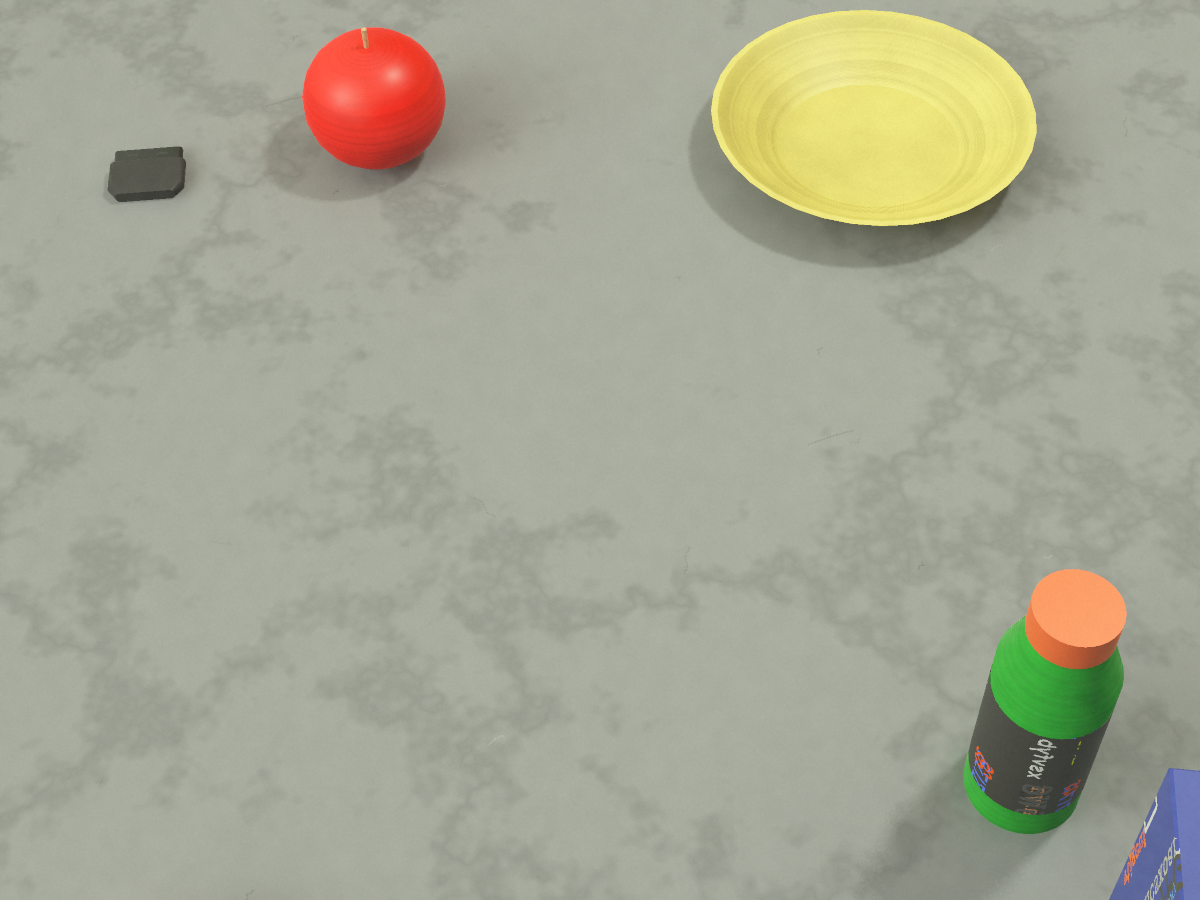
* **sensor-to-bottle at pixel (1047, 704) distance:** 59.8 cm
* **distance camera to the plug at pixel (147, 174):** 88.1 cm
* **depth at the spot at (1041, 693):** 59.7 cm
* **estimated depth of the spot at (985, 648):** 71.3 cm
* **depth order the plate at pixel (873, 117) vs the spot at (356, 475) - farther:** the plate at pixel (873, 117)
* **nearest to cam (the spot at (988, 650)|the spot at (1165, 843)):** the spot at (1165, 843)
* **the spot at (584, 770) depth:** 68.3 cm
